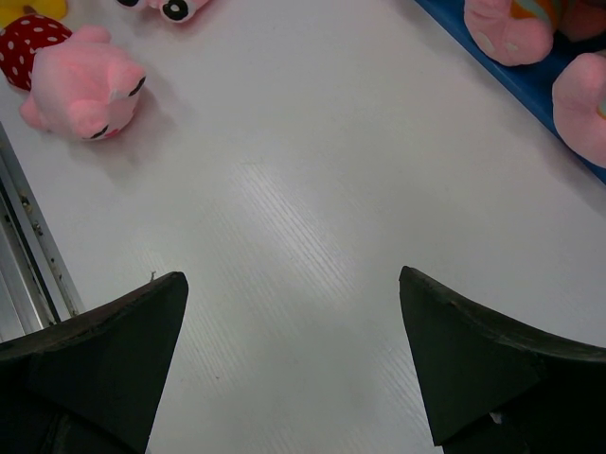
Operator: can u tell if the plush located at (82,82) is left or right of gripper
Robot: left
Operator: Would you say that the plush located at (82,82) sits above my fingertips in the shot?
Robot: yes
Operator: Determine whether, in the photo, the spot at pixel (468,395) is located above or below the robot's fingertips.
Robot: below
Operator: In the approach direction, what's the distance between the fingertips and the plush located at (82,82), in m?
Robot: about 0.252 meters
